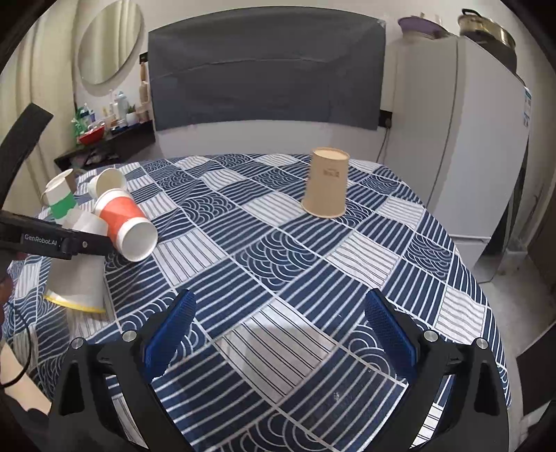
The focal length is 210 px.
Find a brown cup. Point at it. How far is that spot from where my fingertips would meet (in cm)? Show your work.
Where the fingertips would meet: at (279, 290), depth ~ 12.9 cm
Brown cup: at (327, 183), depth ~ 27.4 cm
Forward = object depth - fingertip depth = 27.4 - 12.9 = 14.5 cm
Right of the fingertips ~ 6.5 cm
Down from the fingertips ~ -10.1 cm
Total distance = sqrt(forward**2 + right**2 + down**2) = sqrt(14.5**2 + 6.5**2 + (-10.1)**2) = 18.8 cm
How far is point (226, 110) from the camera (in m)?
0.88
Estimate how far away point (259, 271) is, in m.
0.22
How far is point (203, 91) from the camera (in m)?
0.82
